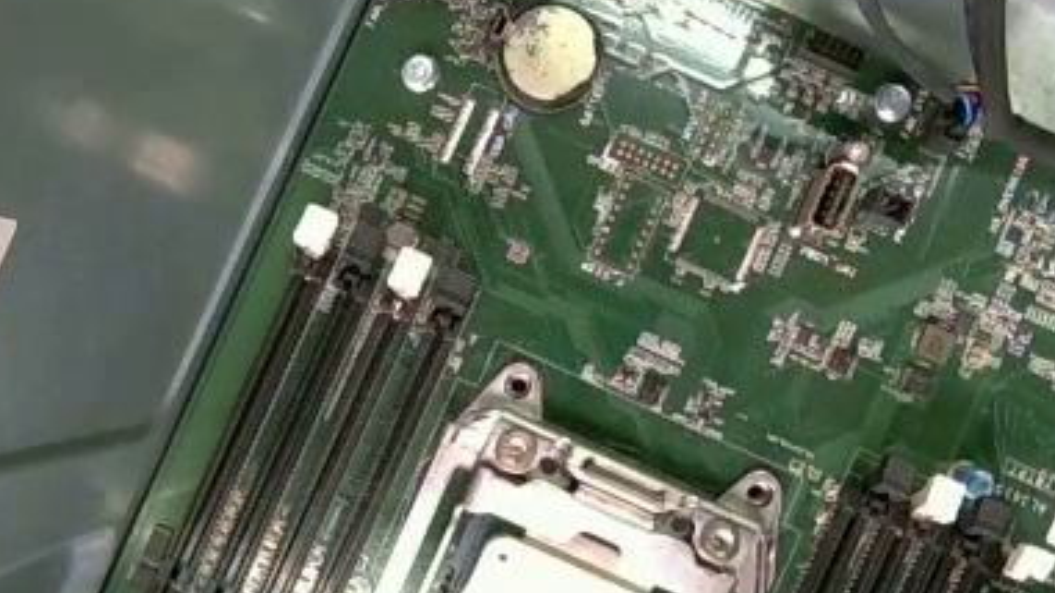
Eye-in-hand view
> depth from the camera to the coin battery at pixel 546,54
Looks like 229 mm.
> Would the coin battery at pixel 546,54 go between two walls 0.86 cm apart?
no
